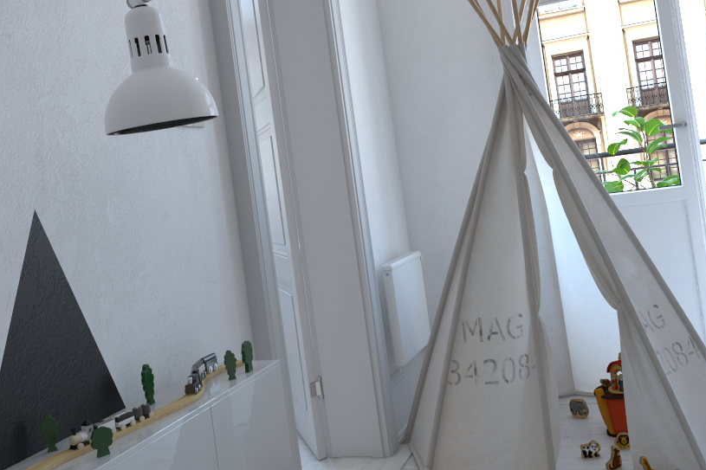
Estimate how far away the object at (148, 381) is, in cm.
154.3
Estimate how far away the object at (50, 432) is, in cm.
130.6
